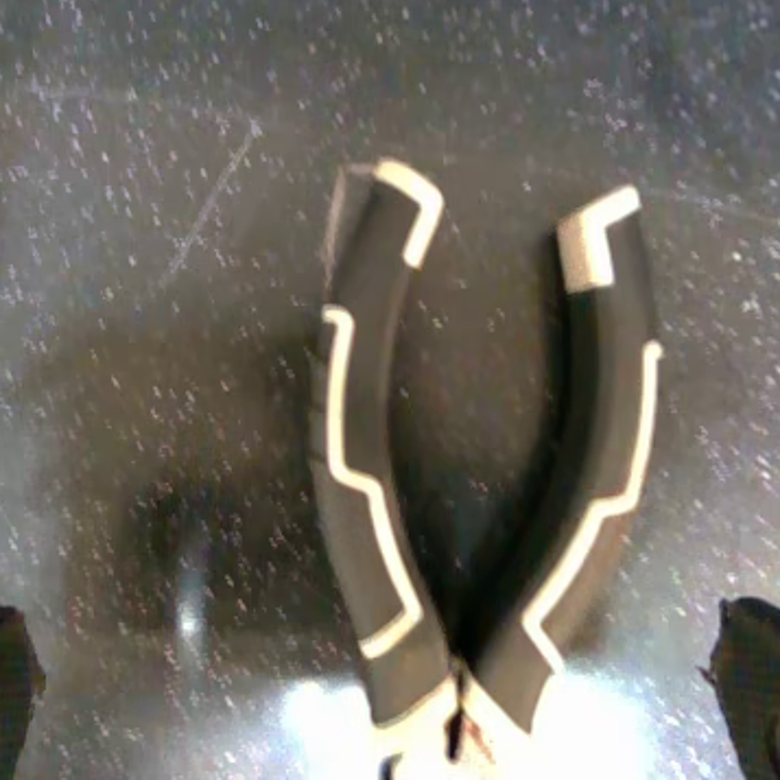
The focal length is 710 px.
Pointing the fingers straight at the pliers calls for a shift of 1.1 cm right and 1.9 cm down.
Seen from the camera, the pliers lies at a depth of 11.5 cm.
